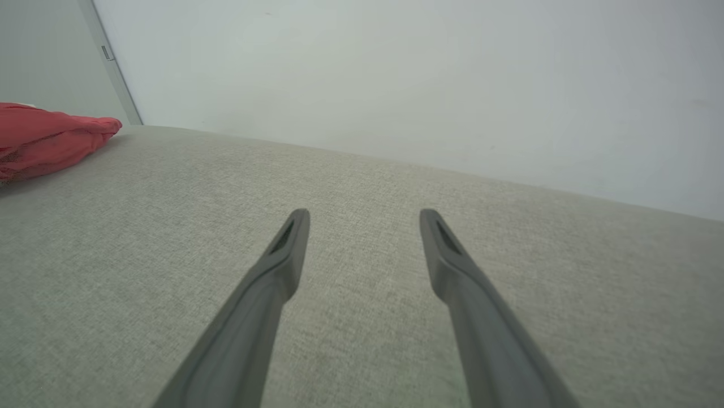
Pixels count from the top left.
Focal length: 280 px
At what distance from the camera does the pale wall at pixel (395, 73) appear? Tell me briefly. Somewhere near 0.464 m.
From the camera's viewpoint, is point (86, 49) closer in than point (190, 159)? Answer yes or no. No
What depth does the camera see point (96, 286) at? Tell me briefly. Its depth is about 0.160 m.
